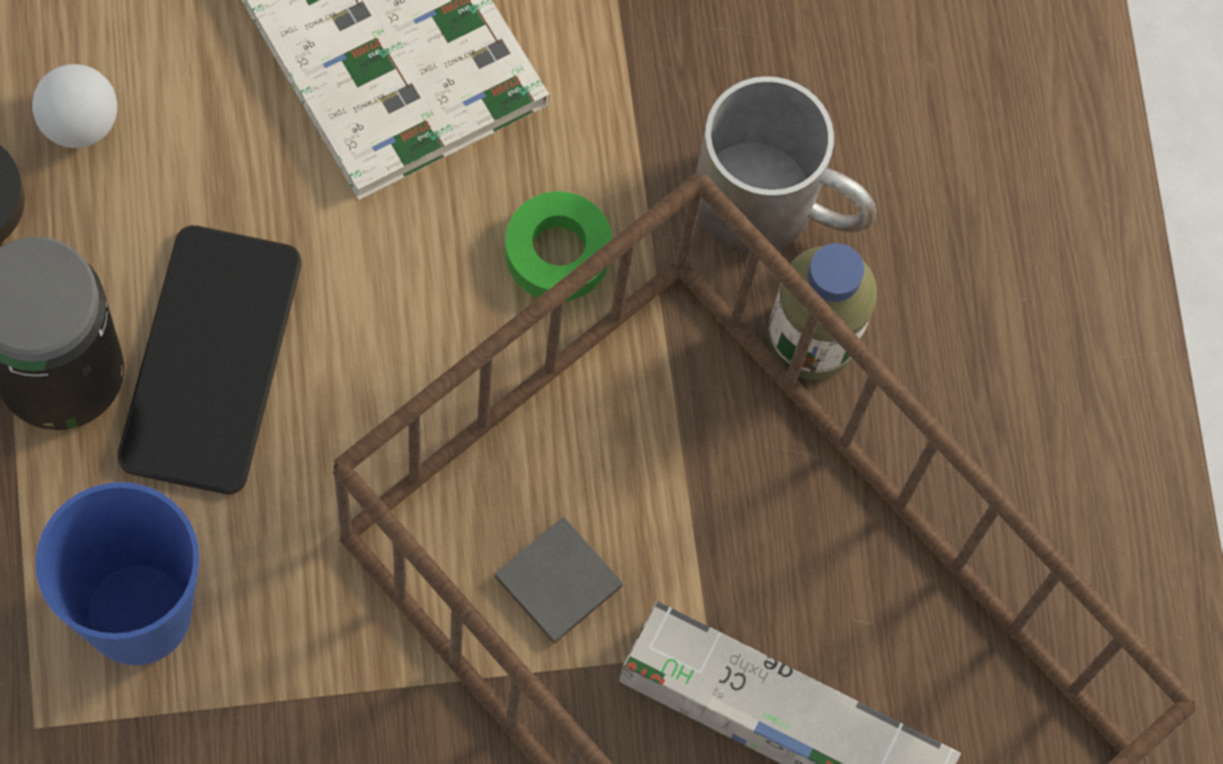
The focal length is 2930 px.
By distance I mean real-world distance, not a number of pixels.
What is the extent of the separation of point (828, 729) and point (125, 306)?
0.48 m

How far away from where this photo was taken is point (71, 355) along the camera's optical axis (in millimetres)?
1583

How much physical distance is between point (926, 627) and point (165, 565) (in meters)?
0.43

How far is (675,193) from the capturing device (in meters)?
1.60

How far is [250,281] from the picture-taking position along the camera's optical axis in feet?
5.62

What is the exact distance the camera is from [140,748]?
163.0 centimetres

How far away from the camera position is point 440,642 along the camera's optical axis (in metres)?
1.65

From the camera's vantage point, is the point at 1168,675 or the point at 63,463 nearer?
the point at 1168,675

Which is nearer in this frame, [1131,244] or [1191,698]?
[1191,698]

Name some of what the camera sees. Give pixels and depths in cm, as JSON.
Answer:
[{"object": "cup", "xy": [120, 570], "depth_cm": 165.7}, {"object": "mug", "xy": [774, 155], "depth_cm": 176.5}]

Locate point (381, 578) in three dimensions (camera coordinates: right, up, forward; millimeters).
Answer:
(-130, -111, 1657)

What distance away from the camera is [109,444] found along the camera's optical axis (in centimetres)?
168.5

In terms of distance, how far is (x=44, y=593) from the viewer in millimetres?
1538

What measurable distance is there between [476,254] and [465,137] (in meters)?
0.07

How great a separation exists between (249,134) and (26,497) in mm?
257

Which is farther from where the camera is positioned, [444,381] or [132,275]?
[132,275]

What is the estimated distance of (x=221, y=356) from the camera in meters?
1.70

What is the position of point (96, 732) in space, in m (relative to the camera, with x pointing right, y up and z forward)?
(-0.287, -0.195, 1.631)
